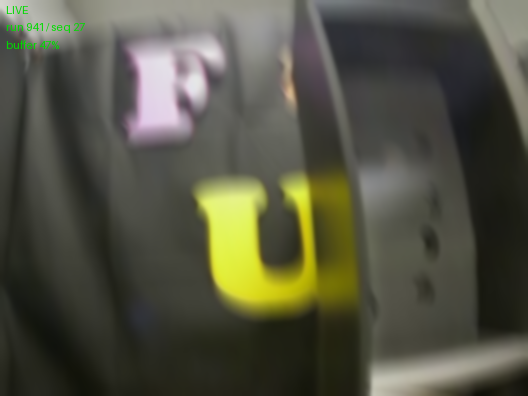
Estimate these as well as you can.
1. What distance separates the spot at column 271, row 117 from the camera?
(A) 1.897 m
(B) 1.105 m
B
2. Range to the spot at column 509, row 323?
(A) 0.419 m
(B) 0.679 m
B
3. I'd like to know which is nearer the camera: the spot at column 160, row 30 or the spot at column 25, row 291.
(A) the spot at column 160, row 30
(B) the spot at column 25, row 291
B
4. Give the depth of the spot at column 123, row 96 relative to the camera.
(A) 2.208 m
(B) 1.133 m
B
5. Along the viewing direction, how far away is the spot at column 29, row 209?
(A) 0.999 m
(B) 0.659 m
A
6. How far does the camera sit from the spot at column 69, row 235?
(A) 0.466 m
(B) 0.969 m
B
